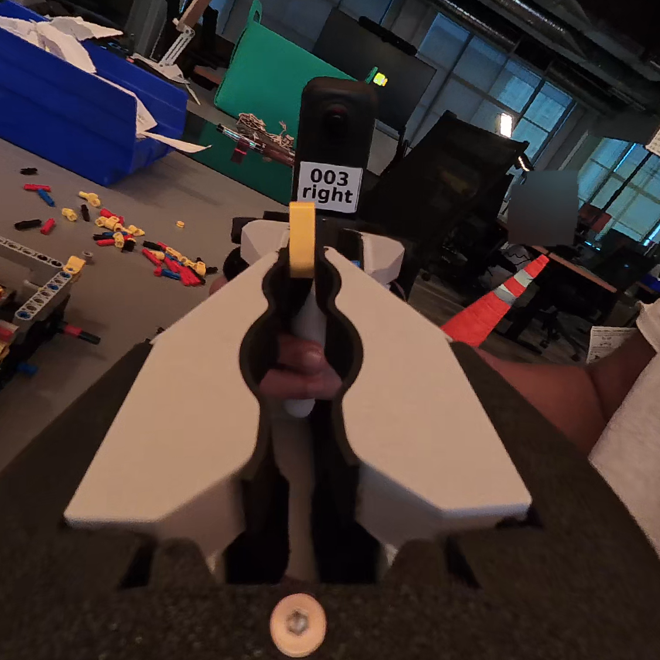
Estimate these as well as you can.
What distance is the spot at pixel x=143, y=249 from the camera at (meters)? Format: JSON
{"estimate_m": 0.409}

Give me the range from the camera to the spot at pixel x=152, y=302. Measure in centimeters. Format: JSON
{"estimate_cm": 35.6}

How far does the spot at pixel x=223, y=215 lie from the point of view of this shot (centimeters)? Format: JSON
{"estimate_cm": 59.8}

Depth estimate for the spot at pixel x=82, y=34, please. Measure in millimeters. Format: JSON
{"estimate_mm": 554}

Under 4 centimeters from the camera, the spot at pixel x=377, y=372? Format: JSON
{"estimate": false}

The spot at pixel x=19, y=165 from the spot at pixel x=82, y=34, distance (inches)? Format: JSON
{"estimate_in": 9.8}

